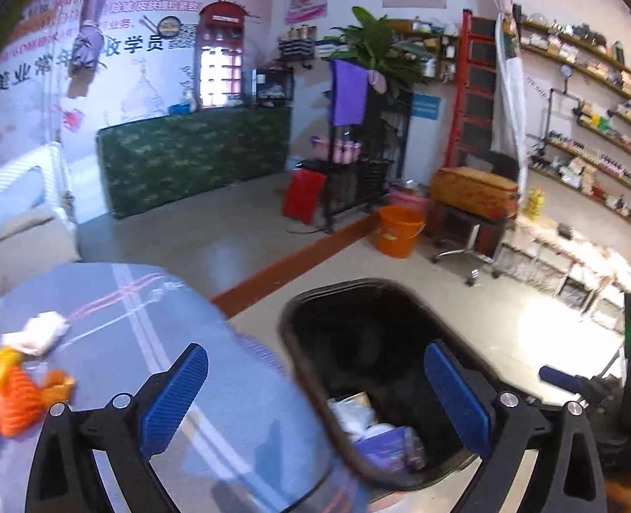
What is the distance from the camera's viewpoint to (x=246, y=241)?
4.798 feet

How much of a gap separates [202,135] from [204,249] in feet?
3.902

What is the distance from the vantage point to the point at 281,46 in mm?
2160

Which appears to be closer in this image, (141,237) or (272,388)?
(272,388)

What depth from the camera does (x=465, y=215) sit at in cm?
132.3

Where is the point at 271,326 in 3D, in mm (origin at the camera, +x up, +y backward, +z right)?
(-296, -1109, -189)

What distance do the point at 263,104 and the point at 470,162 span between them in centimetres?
198.6

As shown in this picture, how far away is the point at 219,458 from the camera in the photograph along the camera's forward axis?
5.51 inches

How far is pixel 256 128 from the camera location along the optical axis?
2341 millimetres

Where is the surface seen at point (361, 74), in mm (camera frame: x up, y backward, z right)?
(989, -1211, 244)

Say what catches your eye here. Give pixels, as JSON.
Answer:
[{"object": "white crumpled tissue", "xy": [40, 328]}, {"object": "grey bed cover", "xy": [148, 368]}]

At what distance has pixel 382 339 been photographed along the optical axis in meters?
0.438

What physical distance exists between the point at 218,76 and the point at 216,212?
5.063 feet

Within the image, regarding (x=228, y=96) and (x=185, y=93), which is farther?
(x=228, y=96)

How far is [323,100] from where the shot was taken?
2309 mm

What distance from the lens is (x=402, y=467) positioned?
1.076 ft

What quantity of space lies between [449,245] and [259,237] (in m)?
1.300

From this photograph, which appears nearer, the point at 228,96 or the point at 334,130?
the point at 334,130
